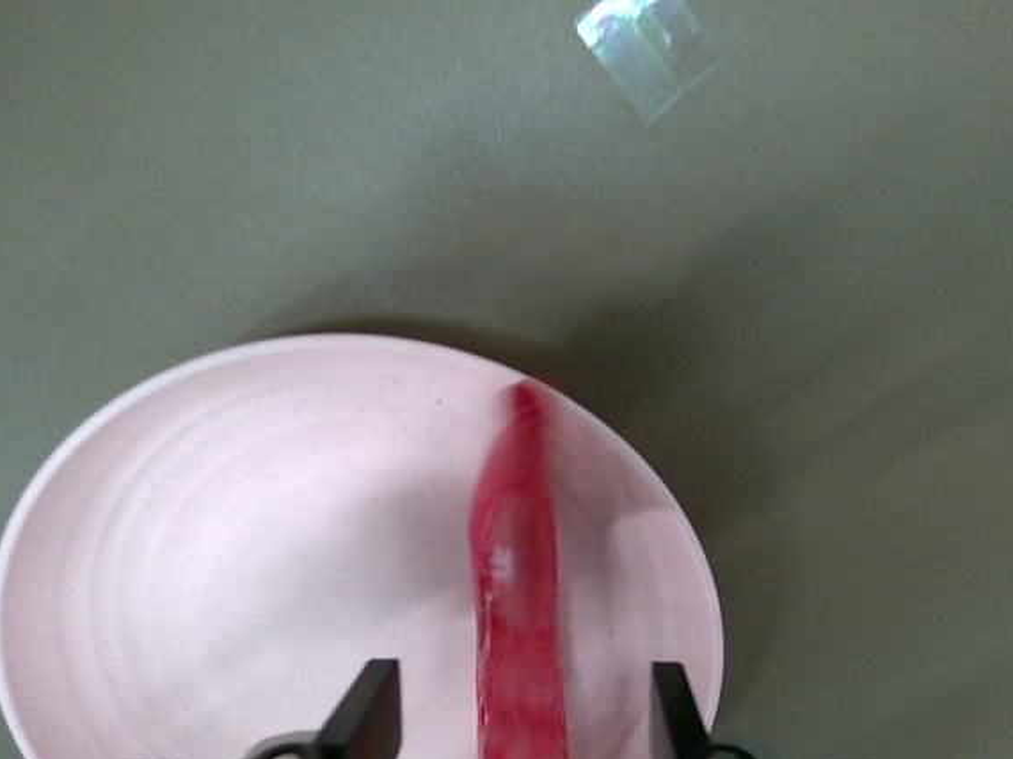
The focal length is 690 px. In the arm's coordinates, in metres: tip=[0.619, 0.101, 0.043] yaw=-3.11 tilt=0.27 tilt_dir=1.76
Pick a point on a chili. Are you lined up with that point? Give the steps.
Chili: pixel (512, 605)
Where the gripper would land: (526, 641)
Gap right in the image: about -0.004 m
Gap up in the image: about 0.012 m
Image right, in the arm's axes = (cos(yaw), sin(yaw)) = (cos(-3.11), sin(-3.11)) = (-1.000, -0.032)
Image up, in the arm's axes = (-sin(yaw), cos(yaw)) = (0.032, -1.000)
Move = gap right * image right + gap up * image up = -0.004 * (-1.000, -0.032) + 0.012 * (0.032, -1.000) = (0.004, -0.012) m
Goal = tip + move = (0.619, 0.101) + (0.004, -0.012) = (0.623, 0.089) m
Length of the move = sqrt(0.004^2 + (-0.012)^2) = 0.013 m
Lined up (within 0.02 m)? 0.013 < 0.02, so yes
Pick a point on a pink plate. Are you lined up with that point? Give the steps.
Pink plate: pixel (226, 569)
Where the gripper would land: (526, 641)
Gap right in the image: about -0.087 m
Gap up in the image: about 0.012 m
Image right, in the arm's axes = (cos(yaw), sin(yaw)) = (cos(-3.11), sin(-3.11)) = (-1.000, -0.032)
Image up, in the arm's axes = (-sin(yaw), cos(yaw)) = (0.032, -1.000)
Move = gap right * image right + gap up * image up = -0.087 * (-1.000, -0.032) + 0.012 * (0.032, -1.000) = (0.087, -0.009) m
Goal = tip + move = (0.619, 0.101) + (0.087, -0.009) = (0.706, 0.092) m
Length of the move = sqrt(0.087^2 + (-0.009)^2) = 0.087 m
Lined up (within 0.02 m)? 0.087 >= 0.02, so no
